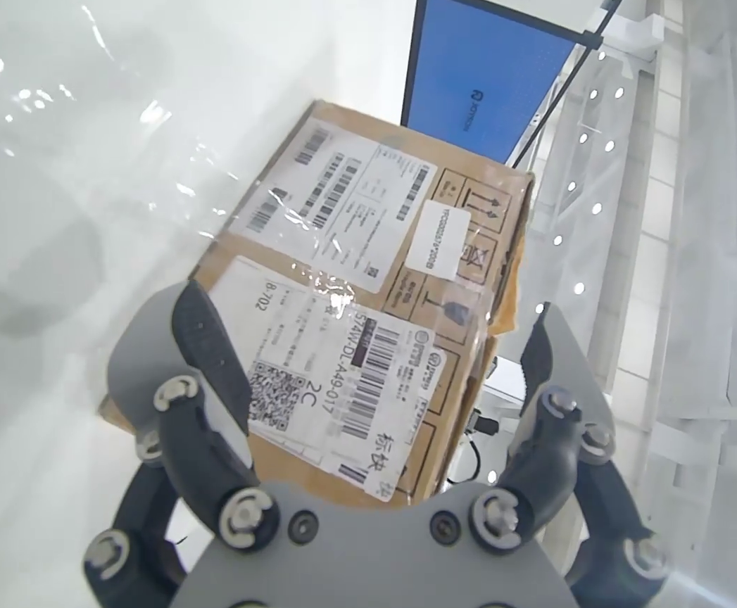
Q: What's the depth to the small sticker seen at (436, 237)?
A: Its depth is about 20.1 centimetres.
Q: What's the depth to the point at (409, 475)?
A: Its depth is about 16.3 centimetres.
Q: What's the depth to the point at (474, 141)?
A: Its depth is about 267.3 centimetres.
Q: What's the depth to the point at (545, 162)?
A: Its depth is about 595.9 centimetres.
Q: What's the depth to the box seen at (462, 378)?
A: Its depth is about 17.5 centimetres.
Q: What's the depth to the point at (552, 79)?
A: Its depth is about 197.8 centimetres.
